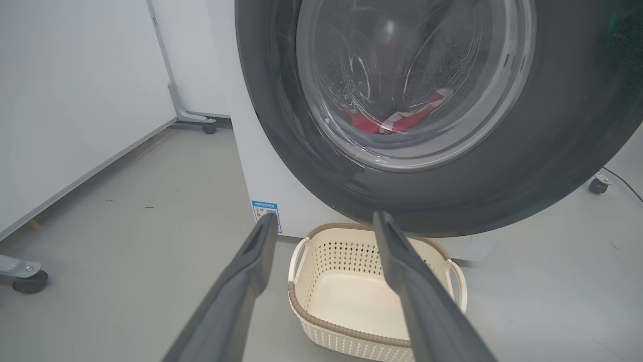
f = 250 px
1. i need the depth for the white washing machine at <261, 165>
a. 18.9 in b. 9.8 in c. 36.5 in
a
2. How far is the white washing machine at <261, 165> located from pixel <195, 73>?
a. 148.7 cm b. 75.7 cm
b
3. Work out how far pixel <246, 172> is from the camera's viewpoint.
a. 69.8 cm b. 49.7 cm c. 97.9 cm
b
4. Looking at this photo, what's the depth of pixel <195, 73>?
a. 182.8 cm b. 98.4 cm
b
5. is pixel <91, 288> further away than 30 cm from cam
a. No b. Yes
b
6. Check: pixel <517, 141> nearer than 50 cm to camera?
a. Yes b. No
a
